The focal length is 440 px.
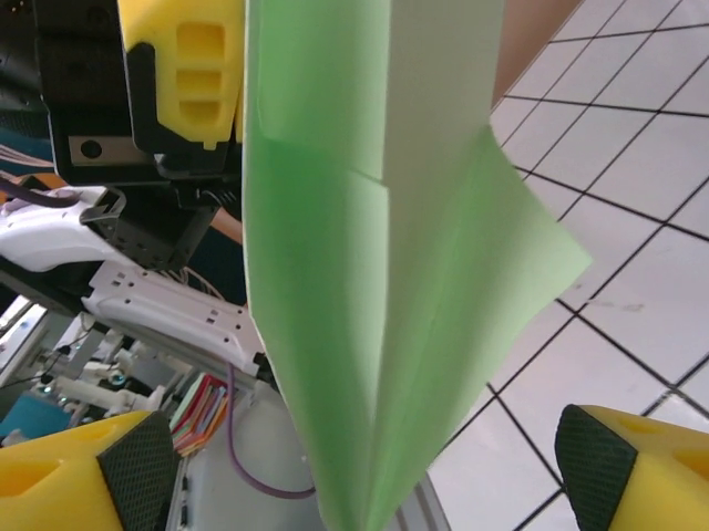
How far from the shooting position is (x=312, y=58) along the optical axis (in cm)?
7.7

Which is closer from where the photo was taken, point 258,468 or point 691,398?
point 691,398

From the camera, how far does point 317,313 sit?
0.086m

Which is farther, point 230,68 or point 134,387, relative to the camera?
point 134,387

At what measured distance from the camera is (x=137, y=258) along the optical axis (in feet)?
0.943

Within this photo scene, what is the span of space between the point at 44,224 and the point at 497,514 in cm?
41.1

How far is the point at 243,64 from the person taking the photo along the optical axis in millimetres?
105

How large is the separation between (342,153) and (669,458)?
72 mm

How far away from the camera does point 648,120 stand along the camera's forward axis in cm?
42.4

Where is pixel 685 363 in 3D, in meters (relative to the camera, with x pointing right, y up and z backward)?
(0.219, -0.062, -0.286)

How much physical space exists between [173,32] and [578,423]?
0.117 metres

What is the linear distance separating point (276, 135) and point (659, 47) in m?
0.560

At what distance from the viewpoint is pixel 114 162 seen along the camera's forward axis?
14.9 centimetres

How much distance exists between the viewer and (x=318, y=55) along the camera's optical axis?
7.6 cm

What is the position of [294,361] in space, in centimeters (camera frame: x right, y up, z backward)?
(-1.2, -1.8, -8.7)

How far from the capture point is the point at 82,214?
0.289m

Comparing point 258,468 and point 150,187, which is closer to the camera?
point 150,187

